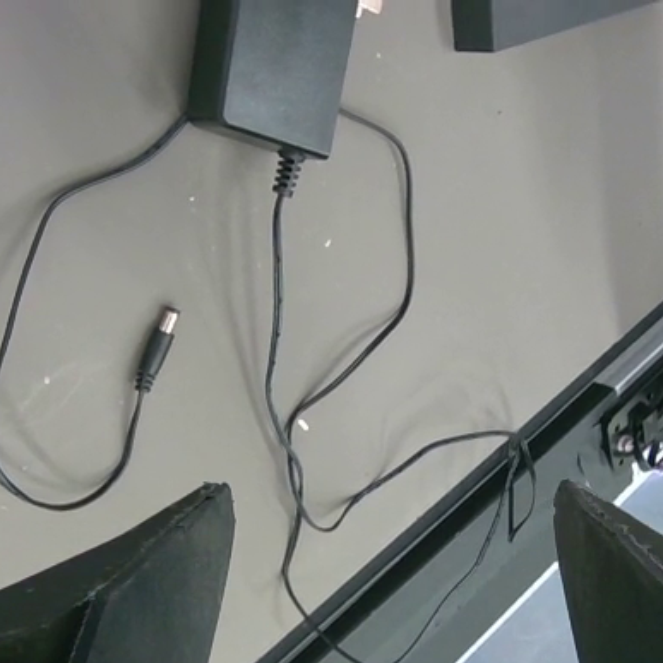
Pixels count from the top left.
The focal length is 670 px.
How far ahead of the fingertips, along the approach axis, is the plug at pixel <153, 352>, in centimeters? Measured along the approach axis, the fingertips are short of the plug at pixel <153, 352> by 10.7 cm.
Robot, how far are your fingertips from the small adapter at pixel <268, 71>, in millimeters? The small adapter at pixel <268, 71> lies roughly 154 mm from the fingertips.
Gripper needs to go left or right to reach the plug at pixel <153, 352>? Aligning the TCP with the plug at pixel <153, 352> requires a shift to the left.
